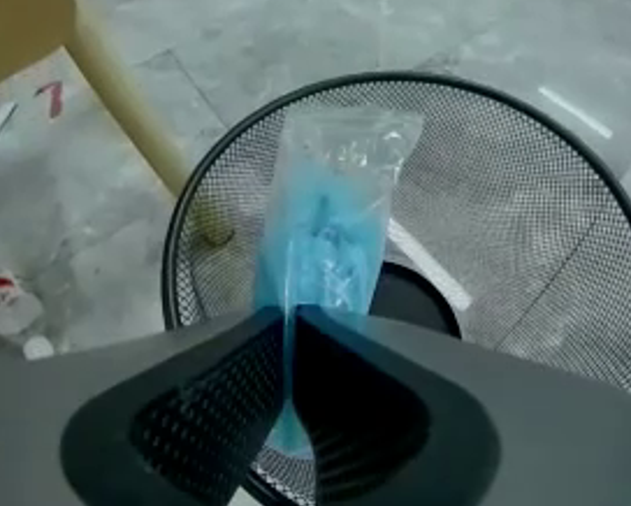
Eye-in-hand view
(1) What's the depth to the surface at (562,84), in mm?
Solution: ~550 mm
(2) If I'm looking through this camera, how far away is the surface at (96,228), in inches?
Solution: ~18.6 in
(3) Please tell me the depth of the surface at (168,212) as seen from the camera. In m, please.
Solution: ~0.480 m
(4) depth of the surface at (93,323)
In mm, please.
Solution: ~416 mm
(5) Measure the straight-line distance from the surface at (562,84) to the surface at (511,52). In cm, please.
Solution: ~12.8 cm
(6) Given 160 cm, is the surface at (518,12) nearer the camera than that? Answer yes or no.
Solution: yes
